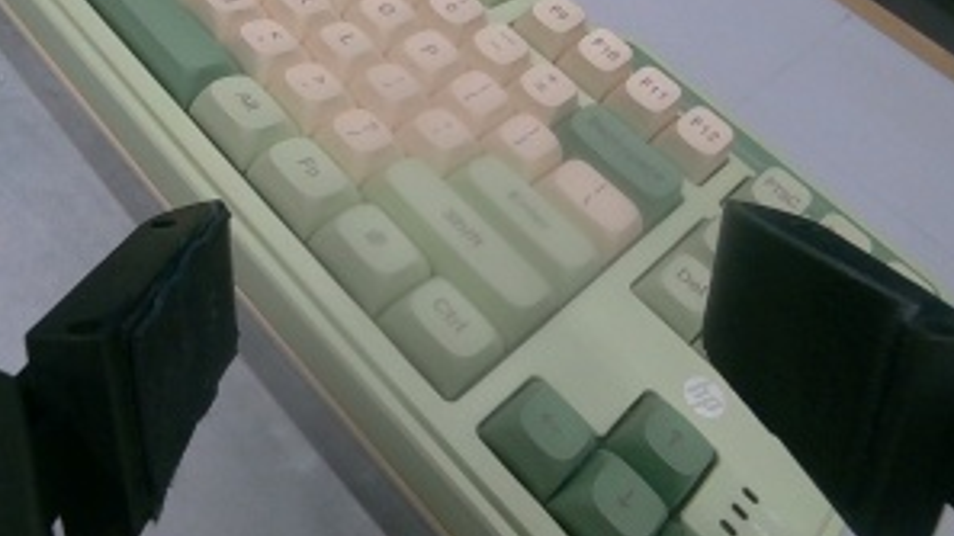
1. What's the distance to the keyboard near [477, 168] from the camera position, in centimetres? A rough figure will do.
17cm.
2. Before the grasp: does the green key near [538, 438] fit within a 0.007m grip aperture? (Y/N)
N.
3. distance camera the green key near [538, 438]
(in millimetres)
134mm.
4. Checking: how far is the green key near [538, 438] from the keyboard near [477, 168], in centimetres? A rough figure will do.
7cm.
